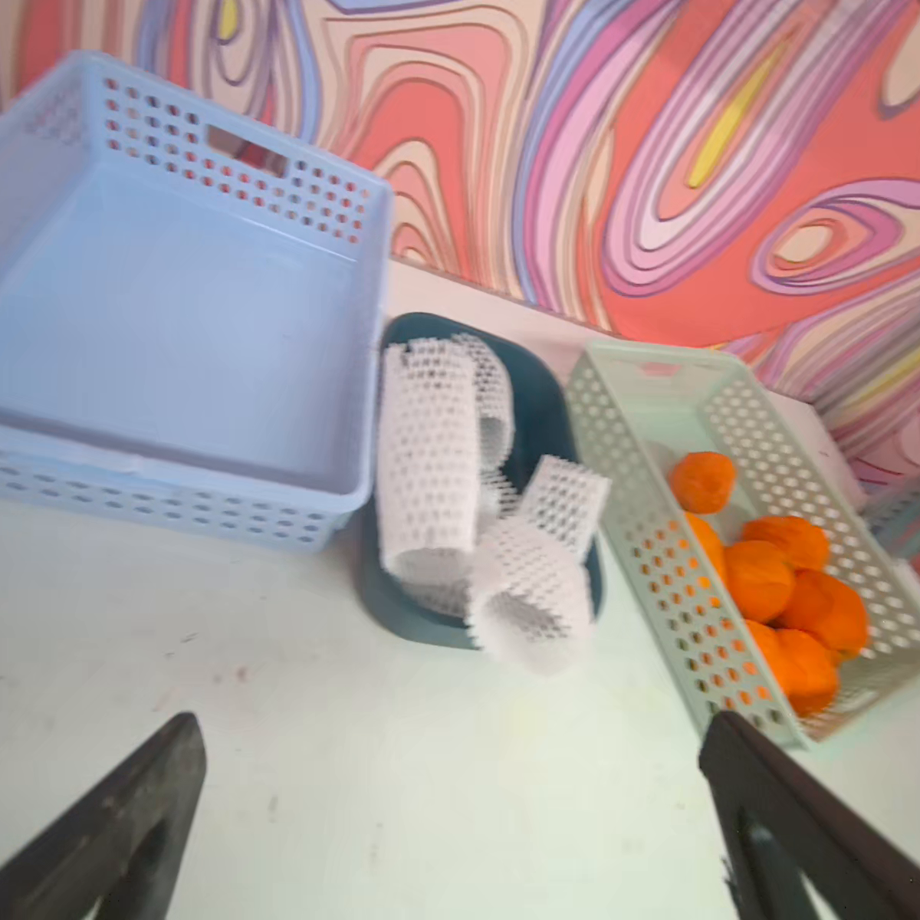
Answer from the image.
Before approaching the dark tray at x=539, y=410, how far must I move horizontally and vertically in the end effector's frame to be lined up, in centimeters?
Right by 7.9 cm, down by 9.4 cm.
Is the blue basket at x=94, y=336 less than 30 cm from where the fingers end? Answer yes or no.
No.
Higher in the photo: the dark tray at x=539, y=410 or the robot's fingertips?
The dark tray at x=539, y=410.
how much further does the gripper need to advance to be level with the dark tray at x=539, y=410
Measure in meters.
0.376 m.
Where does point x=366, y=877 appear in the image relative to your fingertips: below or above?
Below.
